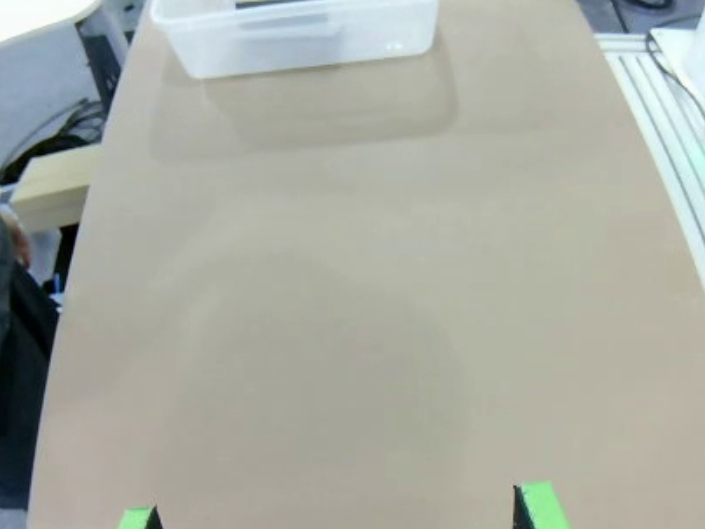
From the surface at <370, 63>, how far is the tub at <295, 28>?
I'd say 10 centimeters.

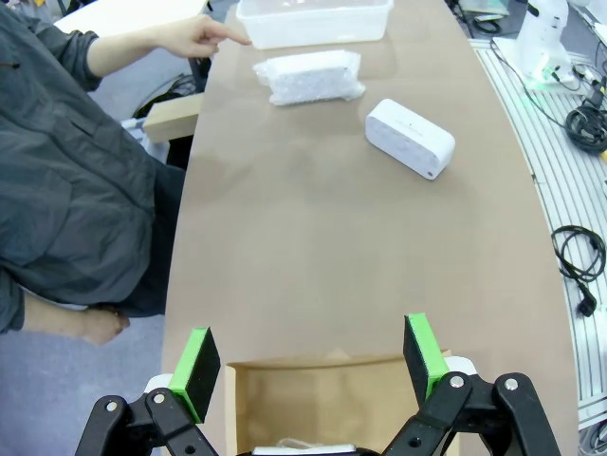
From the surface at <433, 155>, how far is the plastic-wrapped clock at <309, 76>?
I'd say 25 centimeters.

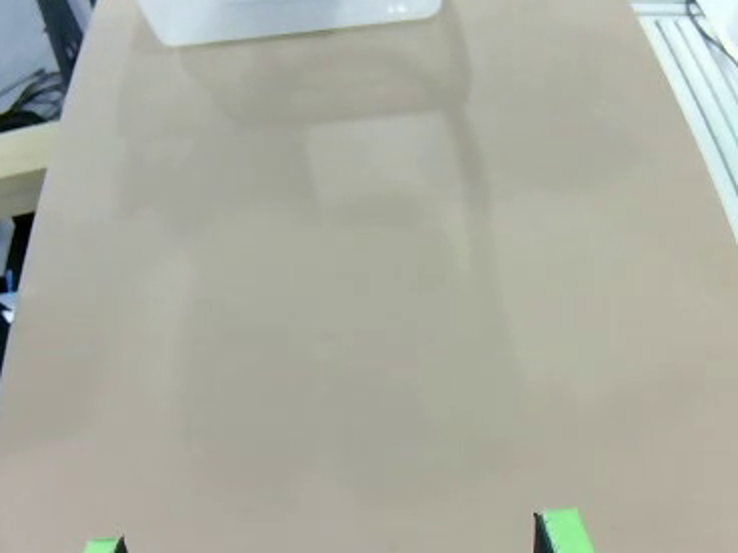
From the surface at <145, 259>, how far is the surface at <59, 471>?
I'd say 19 centimeters.

